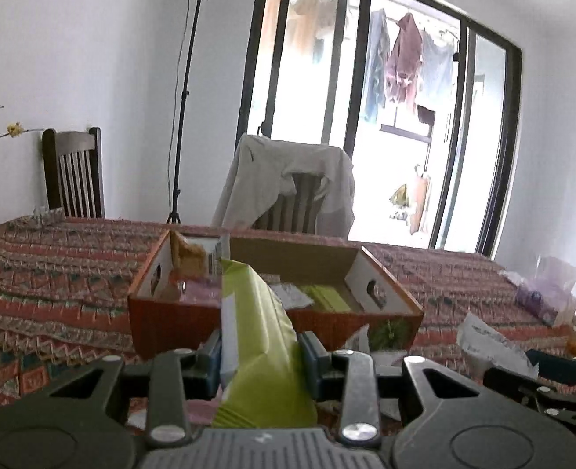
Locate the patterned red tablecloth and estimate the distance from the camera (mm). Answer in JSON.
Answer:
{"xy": [26, 272], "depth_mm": 412}

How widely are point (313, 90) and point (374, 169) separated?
1.943 meters

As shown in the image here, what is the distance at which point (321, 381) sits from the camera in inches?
3.87

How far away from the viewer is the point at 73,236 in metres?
0.592

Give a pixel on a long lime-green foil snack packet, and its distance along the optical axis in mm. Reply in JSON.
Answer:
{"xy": [259, 338], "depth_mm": 117}

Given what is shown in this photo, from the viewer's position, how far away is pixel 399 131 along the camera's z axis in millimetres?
3807

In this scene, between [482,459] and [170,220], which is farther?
[170,220]

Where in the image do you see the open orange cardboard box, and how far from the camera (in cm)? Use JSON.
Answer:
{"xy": [175, 325], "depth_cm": 30.7}

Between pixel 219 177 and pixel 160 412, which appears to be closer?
pixel 160 412

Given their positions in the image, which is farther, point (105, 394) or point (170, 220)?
point (170, 220)

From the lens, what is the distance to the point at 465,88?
7.199 ft

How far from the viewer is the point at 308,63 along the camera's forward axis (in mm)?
2102

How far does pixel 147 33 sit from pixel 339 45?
50.09 inches

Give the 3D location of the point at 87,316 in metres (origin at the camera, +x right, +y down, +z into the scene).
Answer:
(-0.255, 0.101, 0.353)

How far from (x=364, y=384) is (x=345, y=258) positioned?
49.4cm

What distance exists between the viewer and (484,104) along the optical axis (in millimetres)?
2515

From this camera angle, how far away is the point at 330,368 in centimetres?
10.3

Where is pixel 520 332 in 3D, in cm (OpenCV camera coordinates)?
(43.0, 16.9, 47.1)

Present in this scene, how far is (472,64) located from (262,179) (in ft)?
7.215

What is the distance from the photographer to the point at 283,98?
2093 mm
